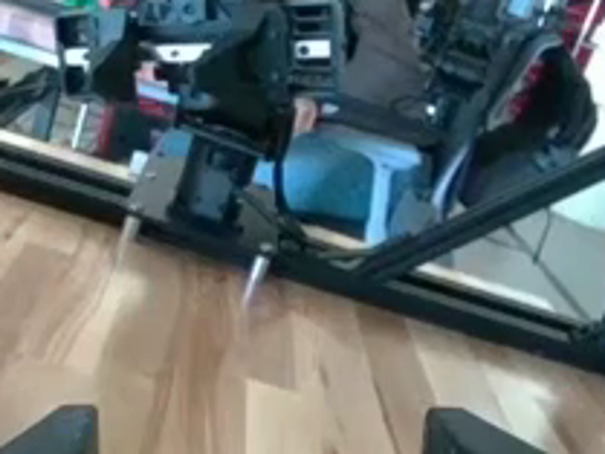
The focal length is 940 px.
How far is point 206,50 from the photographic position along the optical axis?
0.62 meters

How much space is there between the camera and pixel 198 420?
1.603 ft

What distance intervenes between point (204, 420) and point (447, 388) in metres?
0.22

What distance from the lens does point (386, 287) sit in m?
0.77

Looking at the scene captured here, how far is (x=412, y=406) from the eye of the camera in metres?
0.61

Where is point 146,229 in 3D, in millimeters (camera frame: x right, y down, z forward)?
(-124, 3, 733)

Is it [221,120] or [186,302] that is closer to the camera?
[186,302]

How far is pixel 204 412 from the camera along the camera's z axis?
501 millimetres

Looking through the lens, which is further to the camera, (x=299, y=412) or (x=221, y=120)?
(x=221, y=120)

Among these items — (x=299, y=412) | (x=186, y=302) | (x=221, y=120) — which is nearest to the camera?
(x=299, y=412)

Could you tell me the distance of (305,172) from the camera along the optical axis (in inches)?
31.24

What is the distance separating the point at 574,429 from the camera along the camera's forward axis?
667 millimetres

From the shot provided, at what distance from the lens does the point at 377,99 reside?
63.8 cm

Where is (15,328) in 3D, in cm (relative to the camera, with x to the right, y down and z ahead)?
(-16.3, 5.7, 51.7)

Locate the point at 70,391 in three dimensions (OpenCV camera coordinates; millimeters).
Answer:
(-120, 85, 472)

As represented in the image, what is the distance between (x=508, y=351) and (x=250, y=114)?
0.927 ft

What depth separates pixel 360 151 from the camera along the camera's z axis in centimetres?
77.3

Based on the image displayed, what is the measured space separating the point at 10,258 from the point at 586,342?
1.547 feet

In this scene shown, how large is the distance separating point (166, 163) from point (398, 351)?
0.945 ft

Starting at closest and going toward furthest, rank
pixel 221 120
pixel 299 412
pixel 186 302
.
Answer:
1. pixel 299 412
2. pixel 186 302
3. pixel 221 120

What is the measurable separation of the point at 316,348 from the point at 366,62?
193mm

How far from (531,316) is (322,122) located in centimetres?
28.6
